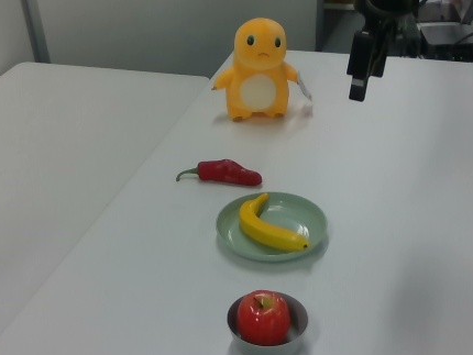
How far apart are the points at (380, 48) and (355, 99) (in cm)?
7.7
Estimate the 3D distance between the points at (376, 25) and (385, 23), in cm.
3.4
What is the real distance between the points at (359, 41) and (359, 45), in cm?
0.6
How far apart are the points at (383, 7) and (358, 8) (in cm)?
3.8
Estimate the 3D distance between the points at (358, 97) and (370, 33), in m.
0.091
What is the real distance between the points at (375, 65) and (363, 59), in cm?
12.7
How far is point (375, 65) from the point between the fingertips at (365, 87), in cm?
4.7
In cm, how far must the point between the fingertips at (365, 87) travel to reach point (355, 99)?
4.9
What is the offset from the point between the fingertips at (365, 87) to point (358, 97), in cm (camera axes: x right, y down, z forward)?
-2.2, 2.4, -4.6
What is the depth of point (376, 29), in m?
0.904
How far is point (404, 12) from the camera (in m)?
0.898
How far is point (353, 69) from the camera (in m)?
0.915
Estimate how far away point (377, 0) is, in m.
0.883
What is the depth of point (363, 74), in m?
0.908
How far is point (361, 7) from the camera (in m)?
0.903
